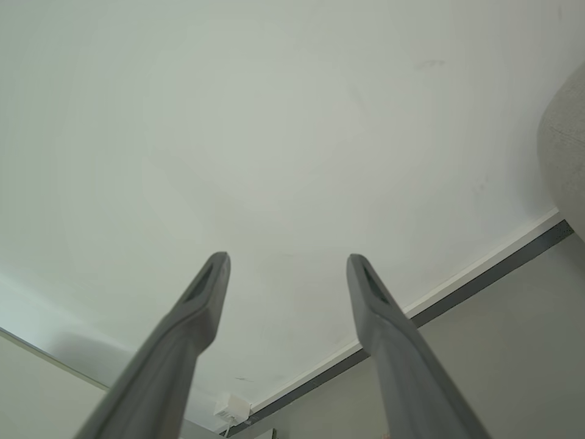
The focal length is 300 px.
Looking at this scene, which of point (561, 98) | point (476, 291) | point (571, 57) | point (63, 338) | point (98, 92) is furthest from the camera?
point (63, 338)

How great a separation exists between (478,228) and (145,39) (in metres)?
0.675

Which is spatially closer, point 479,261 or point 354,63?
point 354,63

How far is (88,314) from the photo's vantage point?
832mm

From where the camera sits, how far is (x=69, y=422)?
25.60 inches

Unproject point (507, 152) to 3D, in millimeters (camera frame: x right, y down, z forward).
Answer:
(364, -113, 504)

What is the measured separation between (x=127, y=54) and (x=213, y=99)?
0.153 meters

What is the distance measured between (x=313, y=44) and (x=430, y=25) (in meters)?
0.169

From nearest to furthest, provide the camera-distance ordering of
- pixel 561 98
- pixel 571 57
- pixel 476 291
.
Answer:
pixel 561 98, pixel 571 57, pixel 476 291

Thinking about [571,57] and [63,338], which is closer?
[571,57]

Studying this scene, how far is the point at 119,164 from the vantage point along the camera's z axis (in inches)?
23.45

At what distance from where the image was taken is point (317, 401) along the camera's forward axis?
82.8cm

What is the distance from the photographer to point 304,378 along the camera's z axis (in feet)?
2.777

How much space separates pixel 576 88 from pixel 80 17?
2.248ft

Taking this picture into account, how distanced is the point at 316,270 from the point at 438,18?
1.599 feet

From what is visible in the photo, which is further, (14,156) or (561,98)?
(14,156)

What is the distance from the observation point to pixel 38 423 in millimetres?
609

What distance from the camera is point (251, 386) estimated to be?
35.63 inches

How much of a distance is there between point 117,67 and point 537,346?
862 millimetres

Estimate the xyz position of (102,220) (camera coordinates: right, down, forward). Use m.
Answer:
(-0.432, 0.002, 0.665)

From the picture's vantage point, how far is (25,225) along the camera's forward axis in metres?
0.695

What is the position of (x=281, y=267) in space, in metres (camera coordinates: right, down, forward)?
(-0.027, 0.111, 0.672)

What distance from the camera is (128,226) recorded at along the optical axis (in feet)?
2.183
